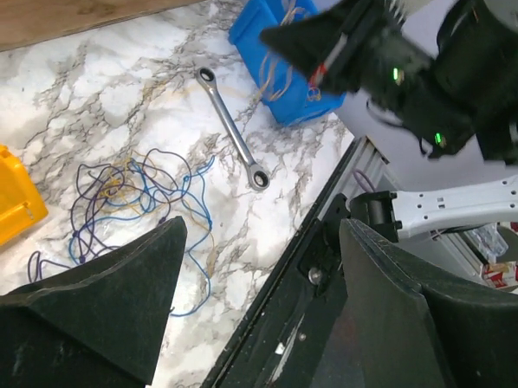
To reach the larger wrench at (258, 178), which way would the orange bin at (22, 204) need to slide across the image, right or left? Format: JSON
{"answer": "right"}
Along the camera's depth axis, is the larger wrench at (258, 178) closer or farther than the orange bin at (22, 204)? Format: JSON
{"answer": "farther"}
